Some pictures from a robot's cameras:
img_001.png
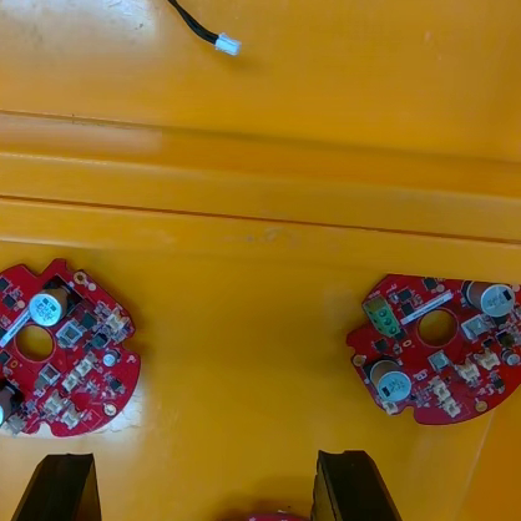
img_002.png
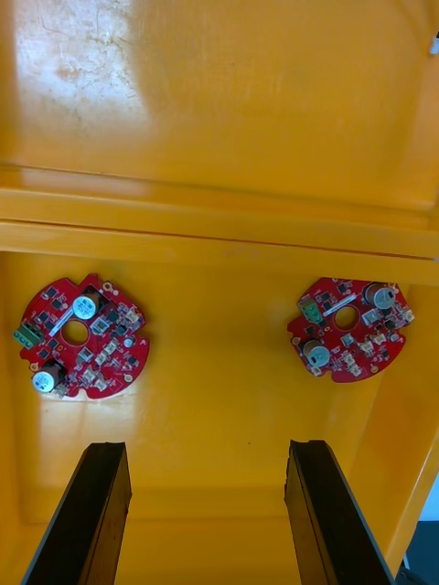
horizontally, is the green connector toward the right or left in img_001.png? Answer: right
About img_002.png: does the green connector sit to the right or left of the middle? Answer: left
